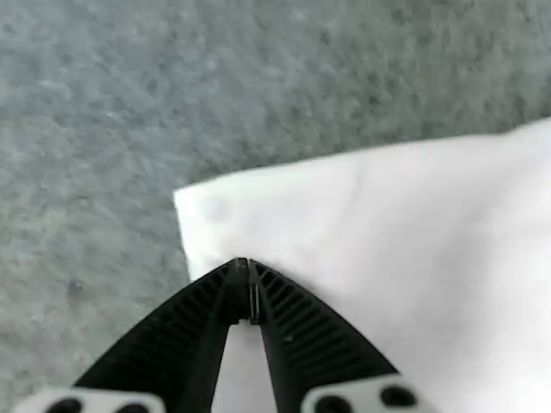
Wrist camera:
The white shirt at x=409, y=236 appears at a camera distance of 14.1 cm.
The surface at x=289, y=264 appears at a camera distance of 13.5 cm.
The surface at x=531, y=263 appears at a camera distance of 14.4 cm.
